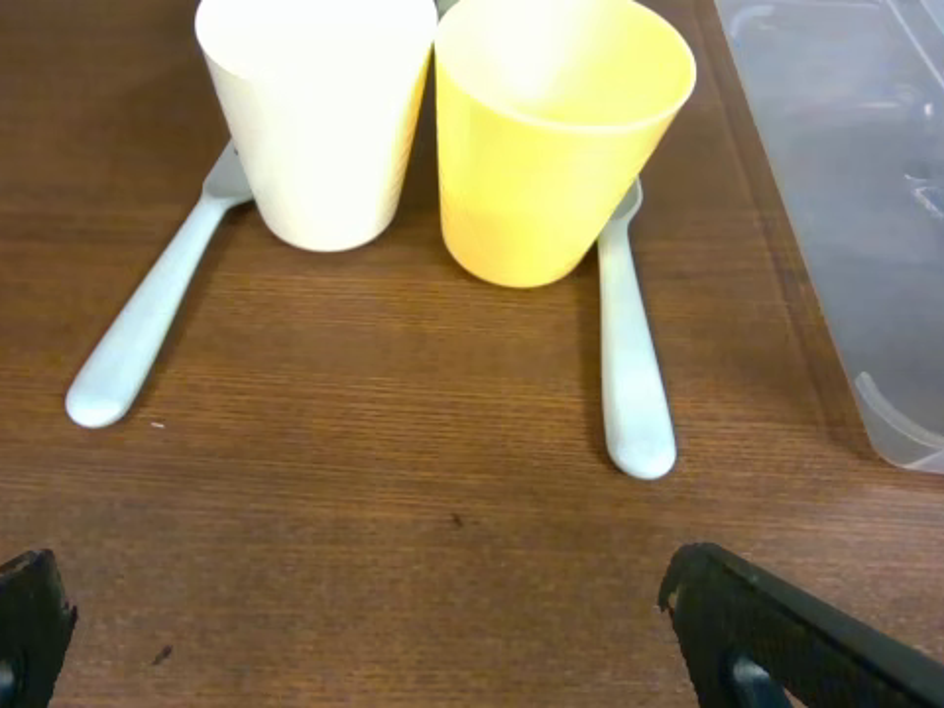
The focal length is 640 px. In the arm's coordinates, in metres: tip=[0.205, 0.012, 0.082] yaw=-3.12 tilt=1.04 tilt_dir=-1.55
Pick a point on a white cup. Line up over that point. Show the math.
White cup: pixel (286, 56)
Going straight down, the gripper lands at: (370, 671)
Error right in the picture ~ -0.033 m
Error up in the picture ~ 0.182 m
Picture right, in the arm's axes = (cos(yaw), sin(yaw)) = (cos(-3.12), sin(-3.12)) = (-1.000, -0.022)
Picture up, in the arm's axes = (-sin(yaw), cos(yaw)) = (0.022, -1.000)
Move = error right * picture right + error up * picture up = -0.033 * (-1.000, -0.022) + 0.182 * (0.022, -1.000) = (0.037, -0.181) m
New position = tip + move = (0.205, 0.012) + (0.037, -0.181) = (0.242, -0.169) m
Distance to move = sqrt(0.037**2 + (-0.181)**2) = 0.185 m
Already lined up (within 0.02 m)? 0.185 >= 0.02, so no
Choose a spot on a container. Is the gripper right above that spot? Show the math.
Container: pixel (872, 75)
Going straight down, the gripper lands at: (370, 671)
Error right in the picture ~ 0.251 m
Error up in the picture ~ 0.276 m
Picture right, in the arm's axes = (cos(yaw), sin(yaw)) = (cos(-3.12), sin(-3.12)) = (-1.000, -0.022)
Picture up, in the arm's axes = (-sin(yaw), cos(yaw)) = (0.022, -1.000)
Move = error right * picture right + error up * picture up = 0.251 * (-1.000, -0.022) + 0.276 * (0.022, -1.000) = (-0.245, -0.282) m
New position = tip + move = (0.205, 0.012) + (-0.245, -0.282) = (-0.040, -0.270) m
Distance to move = sqrt((-0.245)**2 + (-0.282)**2) = 0.374 m
Lined up (within 0.02 m)? 0.374 >= 0.02, so no
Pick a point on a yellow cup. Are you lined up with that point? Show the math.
Yellow cup: pixel (565, 71)
Going straight down, the gripper lands at: (370, 671)
Error right in the picture ~ 0.065 m
Error up in the picture ~ 0.183 m
Picture right, in the arm's axes = (cos(yaw), sin(yaw)) = (cos(-3.12), sin(-3.12)) = (-1.000, -0.022)
Picture up, in the arm's axes = (-sin(yaw), cos(yaw)) = (0.022, -1.000)
Move = error right * picture right + error up * picture up = 0.065 * (-1.000, -0.022) + 0.183 * (0.022, -1.000) = (-0.061, -0.184) m
New position = tip + move = (0.205, 0.012) + (-0.061, -0.184) = (0.144, -0.172) m
Distance to move = sqrt((-0.061)**2 + (-0.184)**2) = 0.194 m
Lined up (within 0.02 m)? 0.194 >= 0.02, so no
